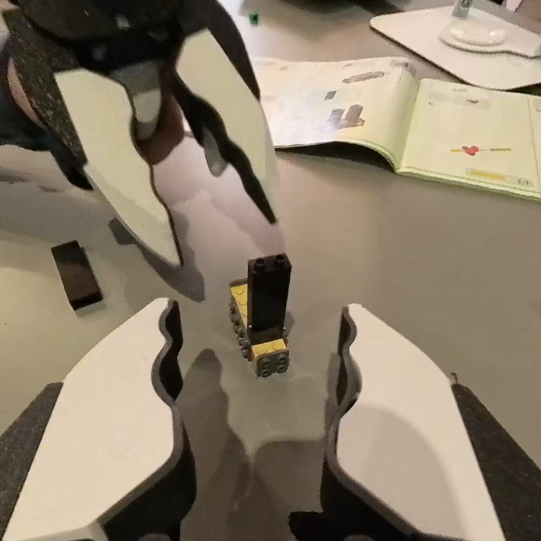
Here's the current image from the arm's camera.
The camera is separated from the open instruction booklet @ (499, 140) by 35 cm.
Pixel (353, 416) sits 8 cm from the camera.
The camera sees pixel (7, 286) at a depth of 22 cm.
